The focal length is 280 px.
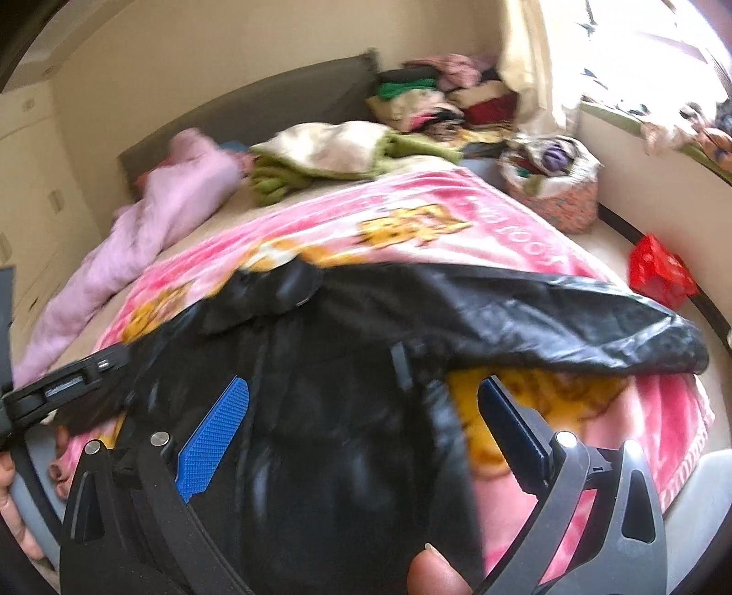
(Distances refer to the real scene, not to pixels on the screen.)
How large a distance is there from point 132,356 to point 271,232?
1.397ft

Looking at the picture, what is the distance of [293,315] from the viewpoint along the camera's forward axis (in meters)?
0.383

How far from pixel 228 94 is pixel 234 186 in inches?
43.01

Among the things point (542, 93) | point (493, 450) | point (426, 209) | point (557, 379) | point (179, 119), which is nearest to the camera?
point (493, 450)

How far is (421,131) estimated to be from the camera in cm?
135.5

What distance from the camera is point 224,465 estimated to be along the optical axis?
0.228 metres

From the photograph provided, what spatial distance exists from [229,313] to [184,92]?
2259 millimetres

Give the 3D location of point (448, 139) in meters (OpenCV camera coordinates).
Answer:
(0.463, -0.876, 1.313)

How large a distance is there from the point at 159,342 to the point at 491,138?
176.0cm

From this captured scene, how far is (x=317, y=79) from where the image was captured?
1.485 metres

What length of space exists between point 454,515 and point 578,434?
14.6cm

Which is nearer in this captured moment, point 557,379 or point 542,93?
point 557,379

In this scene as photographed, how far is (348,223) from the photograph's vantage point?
59.4cm

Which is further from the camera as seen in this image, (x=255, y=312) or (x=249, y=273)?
(x=249, y=273)

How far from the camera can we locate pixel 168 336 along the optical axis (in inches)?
15.24

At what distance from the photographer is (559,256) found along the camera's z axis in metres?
0.358

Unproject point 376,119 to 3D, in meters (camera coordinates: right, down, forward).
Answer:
(0.092, -1.258, 1.670)

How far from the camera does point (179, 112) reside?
1483 millimetres

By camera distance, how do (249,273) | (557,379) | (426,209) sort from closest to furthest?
1. (557,379)
2. (249,273)
3. (426,209)

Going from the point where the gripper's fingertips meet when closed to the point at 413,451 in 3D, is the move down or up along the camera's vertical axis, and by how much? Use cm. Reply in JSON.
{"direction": "down", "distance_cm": 9.3}

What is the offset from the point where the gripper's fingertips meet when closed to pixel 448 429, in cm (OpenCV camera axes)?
(7.1, 7.3, 8.3)

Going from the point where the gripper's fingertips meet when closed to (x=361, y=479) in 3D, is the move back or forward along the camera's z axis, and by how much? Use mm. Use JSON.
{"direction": "forward", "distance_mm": 79}

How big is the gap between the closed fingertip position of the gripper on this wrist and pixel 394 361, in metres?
0.154

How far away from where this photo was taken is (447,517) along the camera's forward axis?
160 millimetres

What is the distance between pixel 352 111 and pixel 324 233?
5.117ft

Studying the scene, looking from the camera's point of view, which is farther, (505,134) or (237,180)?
(505,134)

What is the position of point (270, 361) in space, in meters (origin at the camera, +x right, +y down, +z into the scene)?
(-0.117, 0.077, 0.333)
